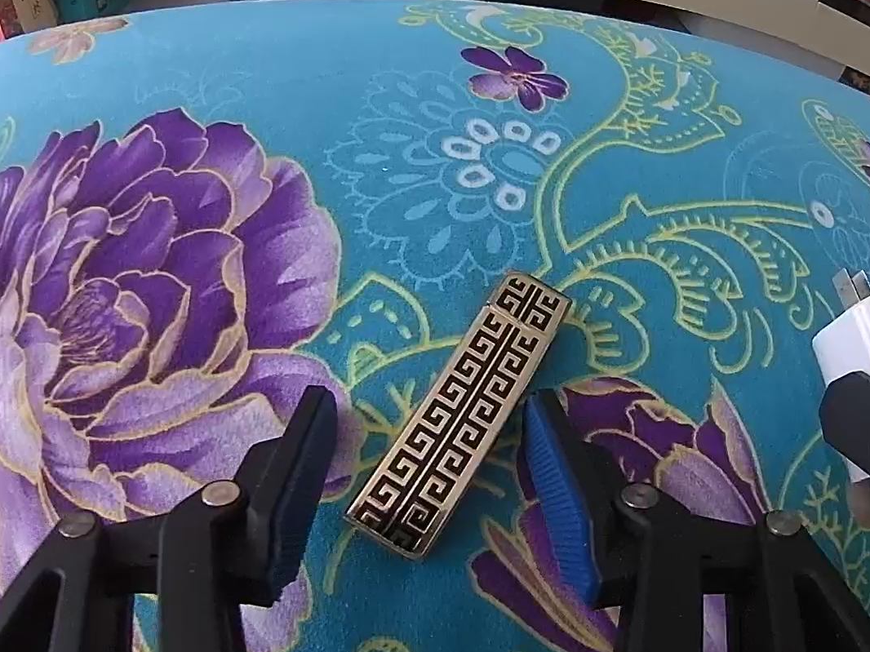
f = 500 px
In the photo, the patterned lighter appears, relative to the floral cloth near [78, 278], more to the right.
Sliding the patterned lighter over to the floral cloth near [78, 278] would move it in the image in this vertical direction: up.
